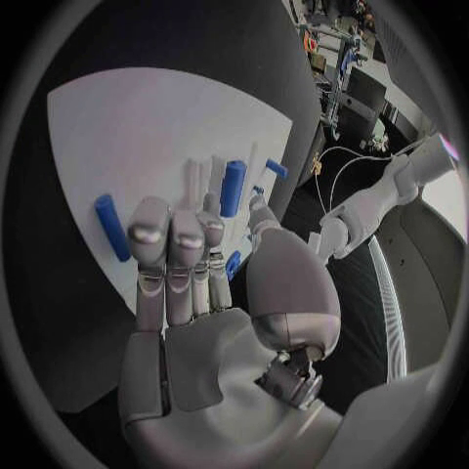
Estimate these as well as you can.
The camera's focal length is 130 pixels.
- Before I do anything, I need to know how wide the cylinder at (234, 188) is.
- 0.024 m
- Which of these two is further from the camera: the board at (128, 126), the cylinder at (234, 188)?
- The cylinder
